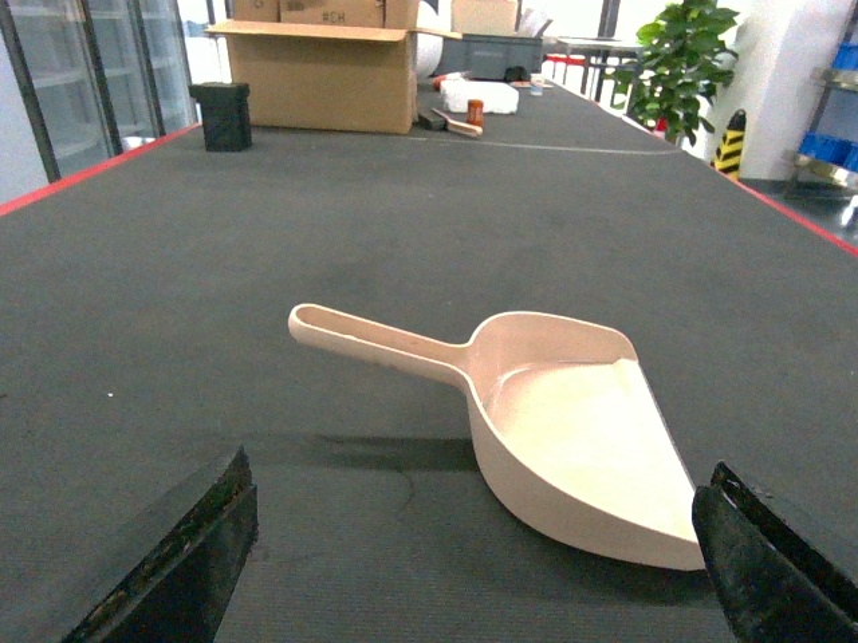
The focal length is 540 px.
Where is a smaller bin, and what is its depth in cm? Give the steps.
Position in the image: (221, 101)
Endpoints: (218, 84), (222, 151)
Size in the image = √((222 − 218)² + (151 − 84)²) = 67 px
Actual size ≈ 14.7 cm
Distance from the camera = focal length × actual size / size in the image = 540 × 14.7 / 67 = 118.5 cm
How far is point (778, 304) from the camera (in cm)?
62.6
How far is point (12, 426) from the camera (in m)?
0.392
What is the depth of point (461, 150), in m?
1.349
